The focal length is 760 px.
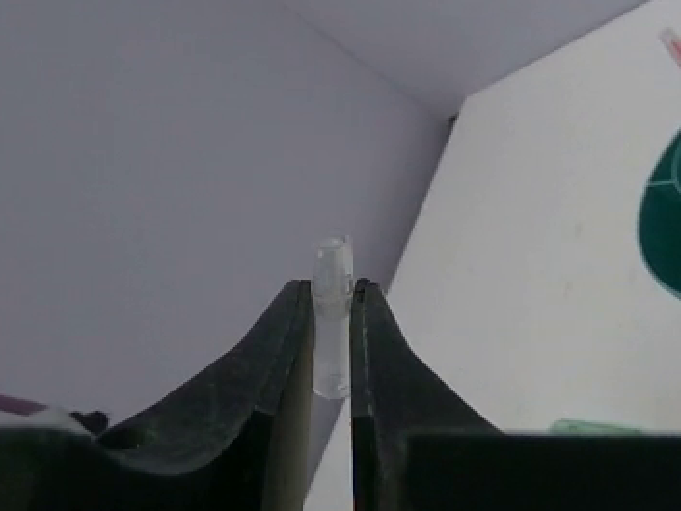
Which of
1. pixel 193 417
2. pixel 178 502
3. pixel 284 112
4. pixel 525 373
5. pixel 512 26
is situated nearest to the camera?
pixel 178 502

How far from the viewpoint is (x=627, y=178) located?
610 millimetres

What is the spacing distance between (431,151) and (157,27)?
39.3 cm

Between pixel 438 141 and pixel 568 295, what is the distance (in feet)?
1.57

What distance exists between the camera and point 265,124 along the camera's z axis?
3.004ft

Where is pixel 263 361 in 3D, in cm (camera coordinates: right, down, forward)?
(-1.0, 1.4, 10.3)

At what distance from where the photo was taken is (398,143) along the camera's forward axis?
1.00 metres

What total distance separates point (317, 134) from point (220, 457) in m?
0.90

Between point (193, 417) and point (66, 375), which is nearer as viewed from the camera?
point (193, 417)

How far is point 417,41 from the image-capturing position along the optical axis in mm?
906

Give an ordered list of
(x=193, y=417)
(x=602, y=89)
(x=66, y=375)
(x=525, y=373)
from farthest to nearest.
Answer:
1. (x=66, y=375)
2. (x=602, y=89)
3. (x=525, y=373)
4. (x=193, y=417)

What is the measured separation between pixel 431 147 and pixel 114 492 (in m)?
1.01

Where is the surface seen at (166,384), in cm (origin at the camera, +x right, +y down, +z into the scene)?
(-18.2, 13.5, 81.2)

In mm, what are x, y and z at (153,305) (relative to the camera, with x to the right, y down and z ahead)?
(-199, 52, 818)

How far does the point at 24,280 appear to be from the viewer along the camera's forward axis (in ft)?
2.50

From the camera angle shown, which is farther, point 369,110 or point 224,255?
point 369,110

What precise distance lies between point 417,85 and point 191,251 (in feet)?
1.23

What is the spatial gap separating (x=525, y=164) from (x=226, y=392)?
27.92 inches

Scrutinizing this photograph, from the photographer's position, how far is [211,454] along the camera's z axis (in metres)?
0.07

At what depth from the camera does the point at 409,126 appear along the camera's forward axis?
3.339 feet

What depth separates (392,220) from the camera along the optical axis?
0.98m

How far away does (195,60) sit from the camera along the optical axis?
88.7 centimetres
